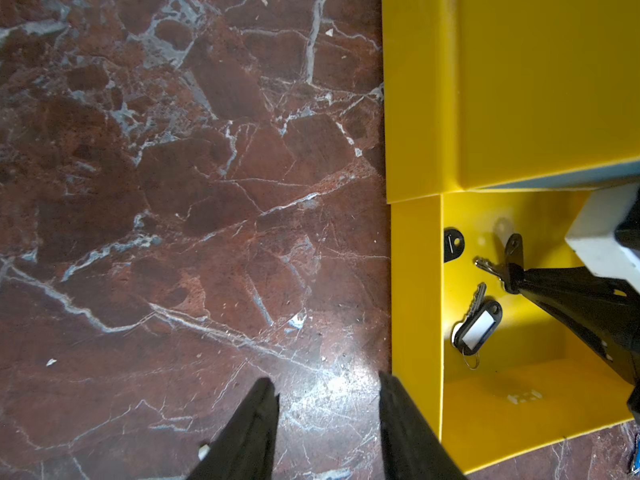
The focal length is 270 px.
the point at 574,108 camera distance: 8 cm
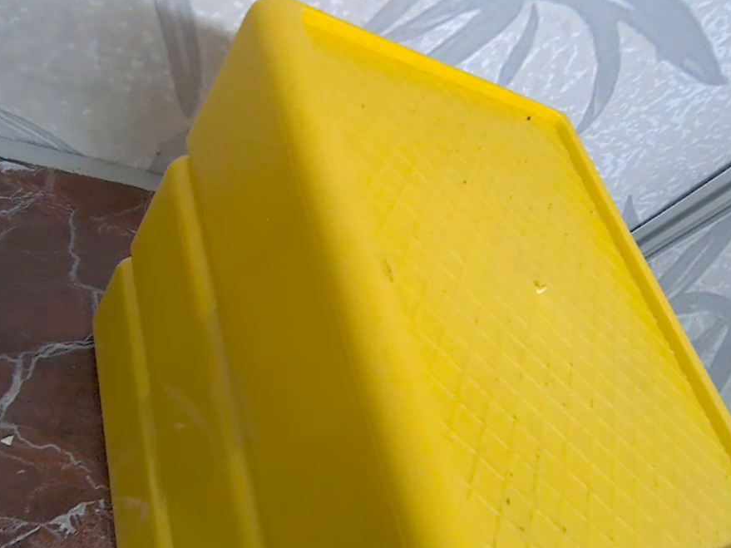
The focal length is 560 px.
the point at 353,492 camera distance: 14 cm
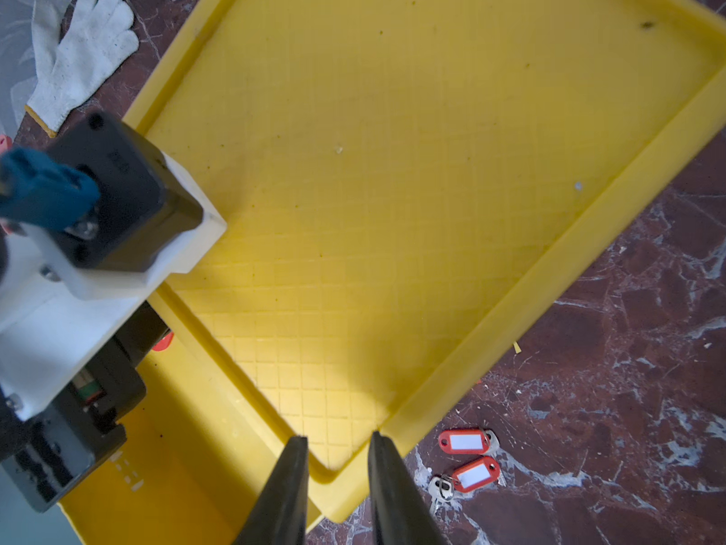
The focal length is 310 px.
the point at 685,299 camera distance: 30 cm
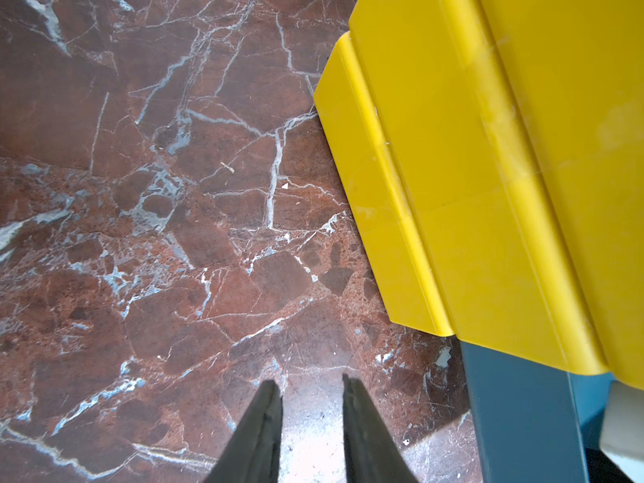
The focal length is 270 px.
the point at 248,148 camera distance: 23 cm
